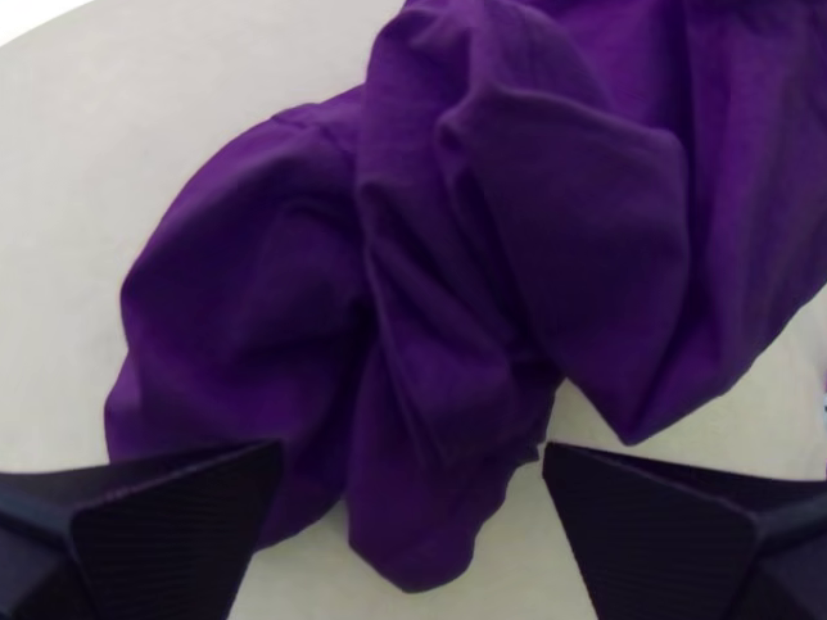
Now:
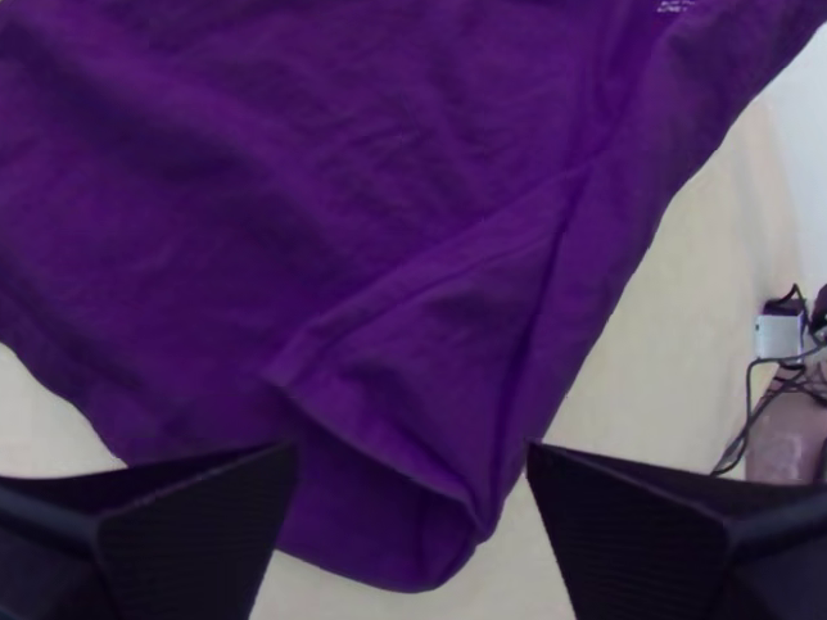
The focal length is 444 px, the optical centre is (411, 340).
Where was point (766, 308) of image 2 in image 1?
out of view
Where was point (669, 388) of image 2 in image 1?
hidden
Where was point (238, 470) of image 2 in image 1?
on the gripper
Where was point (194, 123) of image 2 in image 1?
hidden
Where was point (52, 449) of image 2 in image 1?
out of view
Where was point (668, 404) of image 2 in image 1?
hidden
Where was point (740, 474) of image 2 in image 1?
out of view
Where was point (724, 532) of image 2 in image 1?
on the gripper
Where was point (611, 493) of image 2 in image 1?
on the gripper
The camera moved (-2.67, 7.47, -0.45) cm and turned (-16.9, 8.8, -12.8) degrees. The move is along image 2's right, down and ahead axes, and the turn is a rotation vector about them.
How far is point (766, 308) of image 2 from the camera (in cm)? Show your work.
Match in image 1: out of view, so can't triangulate
Estimated depth ≈ 40.9 cm
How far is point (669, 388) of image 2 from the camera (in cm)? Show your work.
Match in image 1: hidden, so can't triangulate
Estimated depth ≈ 30.5 cm
